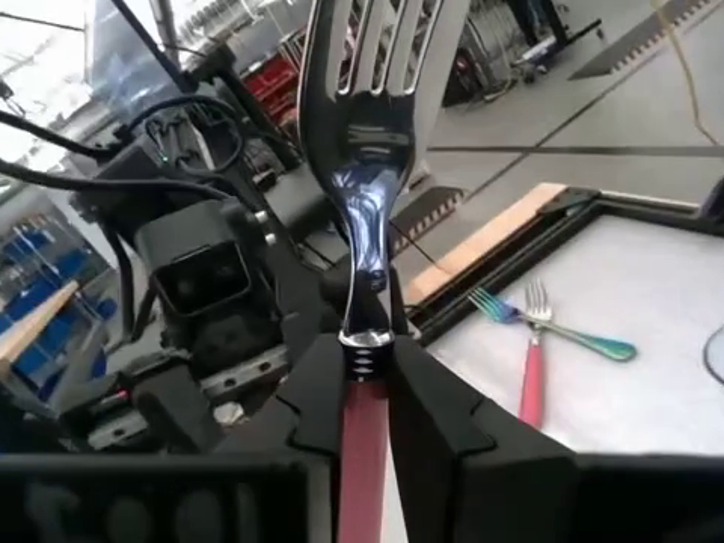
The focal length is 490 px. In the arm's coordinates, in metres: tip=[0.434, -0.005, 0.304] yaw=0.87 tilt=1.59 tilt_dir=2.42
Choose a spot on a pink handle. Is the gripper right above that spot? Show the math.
Pink handle: pixel (361, 395)
Spot straight below the gripper: (365, 357)
Gap right in the picture ≈ -0.003 m
Gap up in the picture ≈ -0.012 m
Picture right, in the arm's axes = (cos(yaw), sin(yaw)) = (cos(0.87), sin(0.87)) = (0.645, 0.764)
Picture up, in the arm's axes = (-sin(yaw), cos(yaw)) = (-0.764, 0.645)
Move = gap right × picture right + gap up × picture up = -0.003 × (0.645, 0.764) + (-0.012) × (-0.764, 0.645) = (0.007, -0.010) m
Target = tip + move = (0.434, -0.005) + (0.007, -0.010) = (0.441, -0.015) m
Length of the move = √(0.007² + (-0.010)²) = 0.012 m
Lined up (within 0.02 m)? 0.012 < 0.02, so yes
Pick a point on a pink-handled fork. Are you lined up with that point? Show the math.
Pink-handled fork: pixel (356, 104)
Spot straight below the gripper: (365, 357)
Gap right in the picture ≈ 0.029 m
Gap up in the picture ≈ 0.011 m
Picture right, in the arm's axes = (cos(yaw), sin(yaw)) = (cos(0.87), sin(0.87)) = (0.645, 0.764)
Picture up, in the arm's axes = (-sin(yaw), cos(yaw)) = (-0.764, 0.645)
Move = gap right × picture right + gap up × picture up = 0.029 × (0.645, 0.764) + 0.011 × (-0.764, 0.645) = (0.010, 0.029) m
Target = tip + move = (0.434, -0.005) + (0.010, 0.029) = (0.444, 0.024) m
Length of the move = √(0.010² + 0.029²) = 0.031 m
Lined up (within 0.02 m)? 0.031 ≥ 0.02, so no
